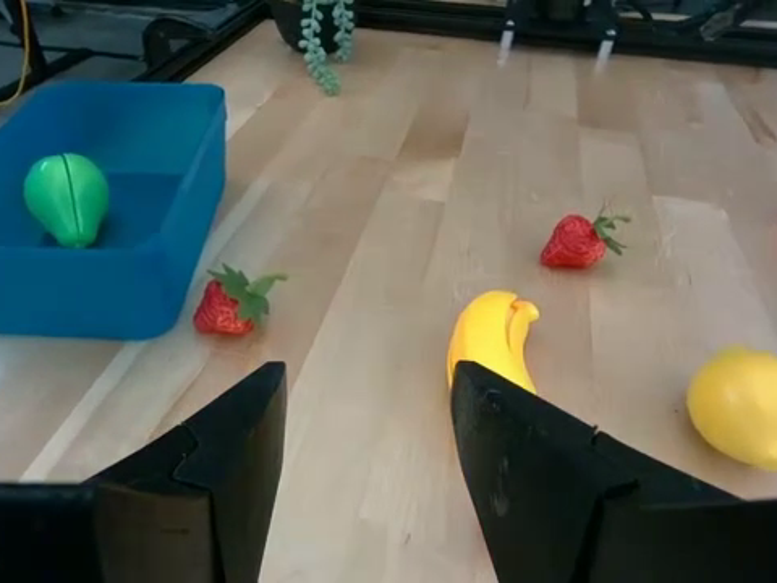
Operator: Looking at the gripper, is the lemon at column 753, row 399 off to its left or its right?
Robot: right
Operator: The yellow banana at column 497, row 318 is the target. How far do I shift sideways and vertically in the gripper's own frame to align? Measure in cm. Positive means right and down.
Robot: [7.2, 3.7]
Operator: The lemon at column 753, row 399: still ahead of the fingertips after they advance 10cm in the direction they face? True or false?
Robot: false
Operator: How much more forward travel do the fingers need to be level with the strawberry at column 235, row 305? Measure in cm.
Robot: 14.7
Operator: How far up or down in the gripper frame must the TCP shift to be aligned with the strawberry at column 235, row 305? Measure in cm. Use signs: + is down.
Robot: 3.8
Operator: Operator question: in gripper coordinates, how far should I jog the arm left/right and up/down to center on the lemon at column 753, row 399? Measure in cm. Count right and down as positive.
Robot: [16.1, 5.3]
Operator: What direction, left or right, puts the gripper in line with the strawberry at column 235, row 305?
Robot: left
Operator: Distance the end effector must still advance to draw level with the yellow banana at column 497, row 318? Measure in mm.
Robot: 130
